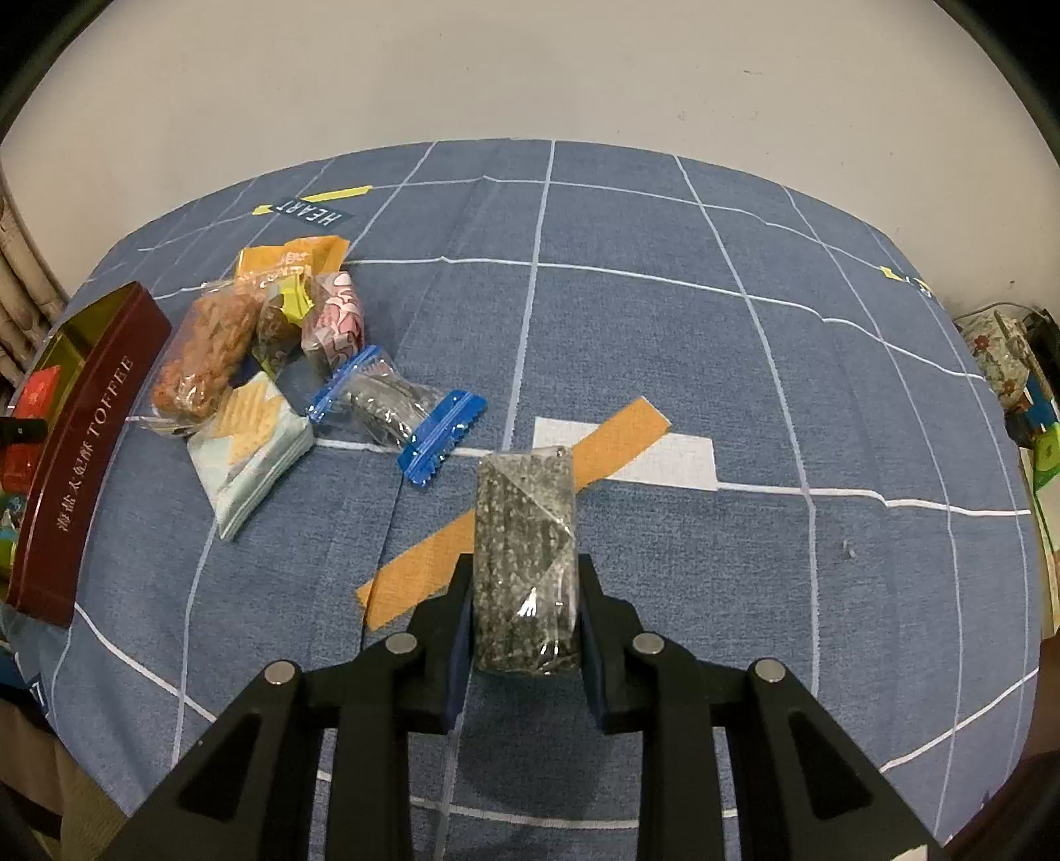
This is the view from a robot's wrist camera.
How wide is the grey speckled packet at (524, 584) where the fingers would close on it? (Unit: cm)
Probably around 2.6 cm.
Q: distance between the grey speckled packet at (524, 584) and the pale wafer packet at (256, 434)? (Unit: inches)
Roughly 4.9 in.
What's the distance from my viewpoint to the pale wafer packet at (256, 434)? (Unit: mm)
140 mm from the camera.
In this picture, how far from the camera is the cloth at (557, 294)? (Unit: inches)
About 7.8 in from the camera.
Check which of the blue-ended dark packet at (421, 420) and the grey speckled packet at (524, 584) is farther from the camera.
The blue-ended dark packet is further away.
